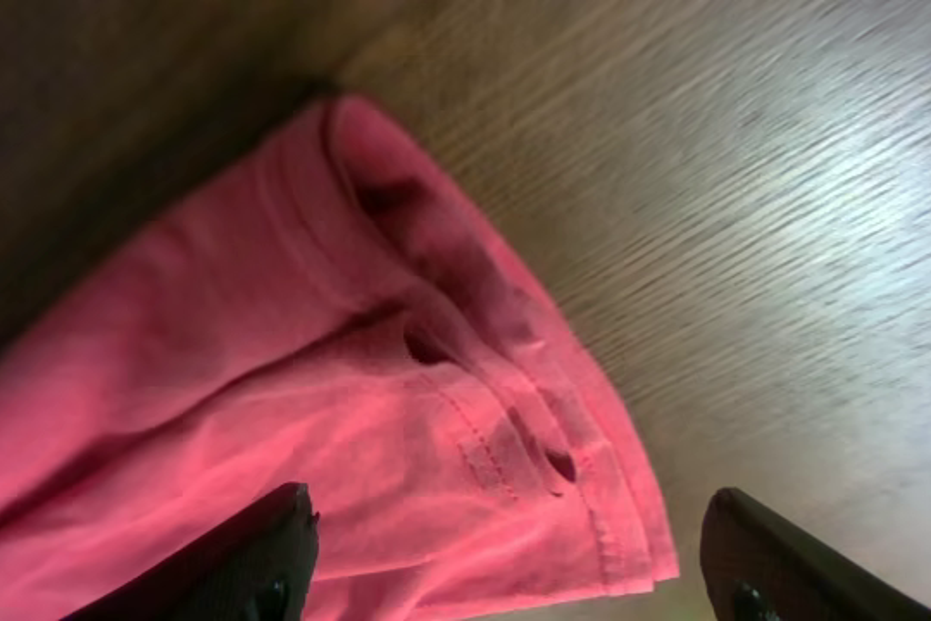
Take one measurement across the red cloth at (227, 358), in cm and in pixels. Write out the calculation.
Actual span: about 14.8 cm
Edge pixels: (5, 360), (591, 357)
Span in pixels = sqrt((591 - 5)^2 + (360 - 357)^2) = 586 px
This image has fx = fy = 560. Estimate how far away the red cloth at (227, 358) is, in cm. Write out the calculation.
Depth = focal length * actual span / span in pixels = 560 * 14.8 / 586 = 14.1 cm
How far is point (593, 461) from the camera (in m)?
0.17
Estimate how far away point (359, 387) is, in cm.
14.5
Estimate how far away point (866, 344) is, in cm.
15.2
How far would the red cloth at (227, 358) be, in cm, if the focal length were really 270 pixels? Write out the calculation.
Depth = focal length * actual span / span in pixels = 270 * 14.8 / 586 = 6.8 cm
